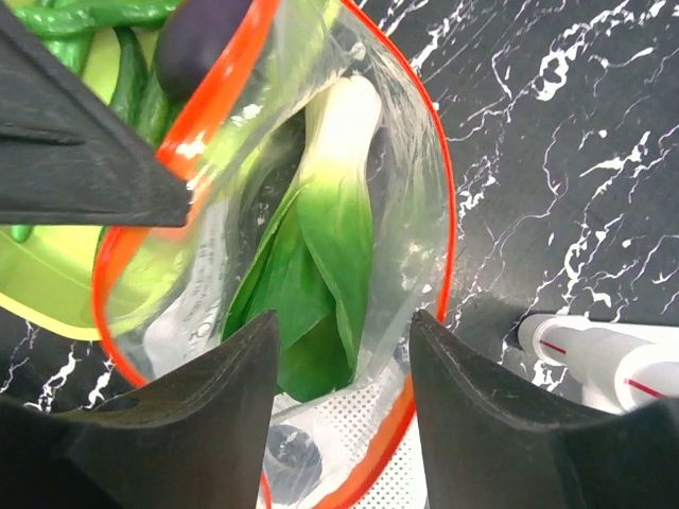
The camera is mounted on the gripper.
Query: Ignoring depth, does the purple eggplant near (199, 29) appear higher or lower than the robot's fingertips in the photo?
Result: Higher.
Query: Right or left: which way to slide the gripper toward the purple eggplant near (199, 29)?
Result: Left.
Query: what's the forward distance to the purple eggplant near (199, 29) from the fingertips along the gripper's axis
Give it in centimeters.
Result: ~25.3 centimeters.
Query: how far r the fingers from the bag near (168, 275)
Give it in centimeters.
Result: ~5.9 centimeters.
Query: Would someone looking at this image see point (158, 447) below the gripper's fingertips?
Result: Yes.
